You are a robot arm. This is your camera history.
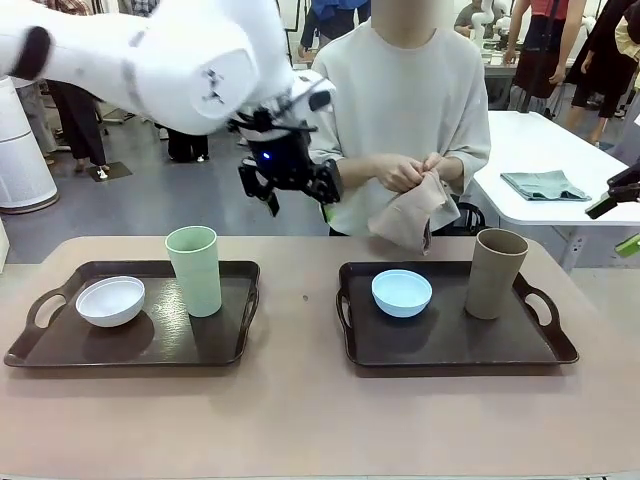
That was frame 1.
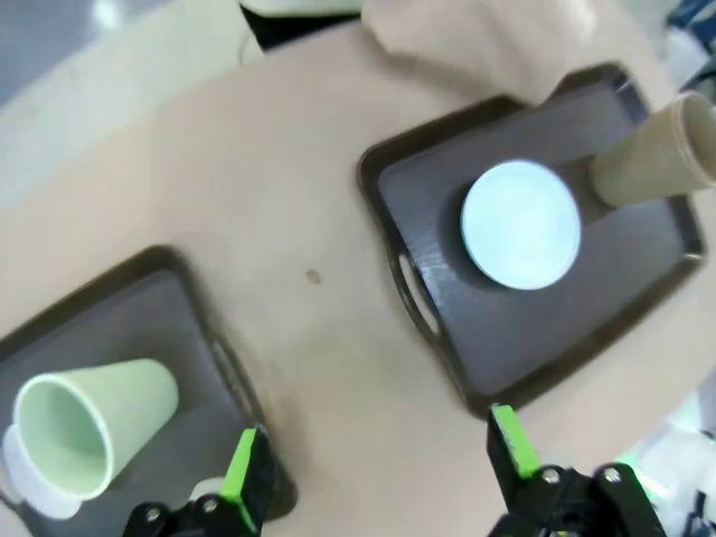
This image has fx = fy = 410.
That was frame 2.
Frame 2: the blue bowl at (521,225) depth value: 36.3 cm.
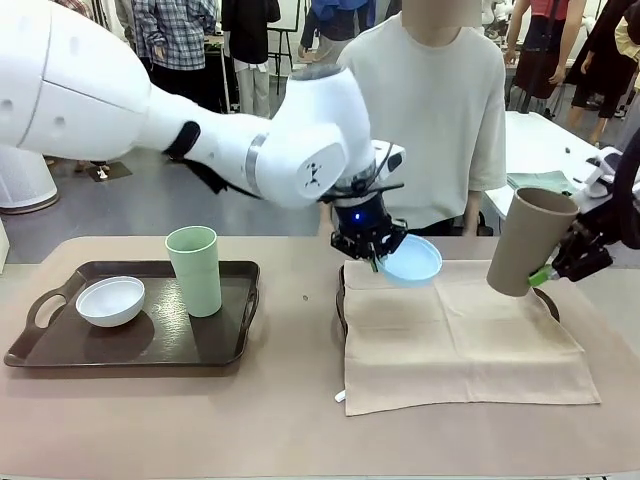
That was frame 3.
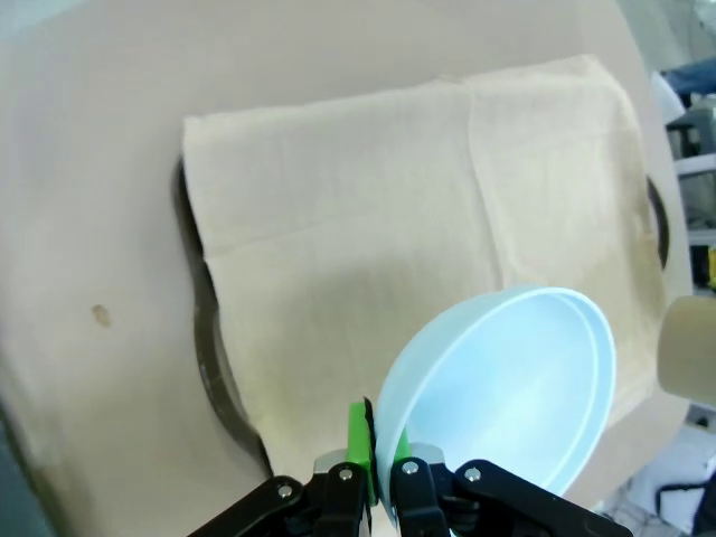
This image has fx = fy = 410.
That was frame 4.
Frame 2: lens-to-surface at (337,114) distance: 39.0 cm.
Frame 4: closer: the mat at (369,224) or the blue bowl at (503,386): The blue bowl.
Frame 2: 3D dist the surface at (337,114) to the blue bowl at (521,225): 21.3 cm.
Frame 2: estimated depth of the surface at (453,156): 40.5 cm.
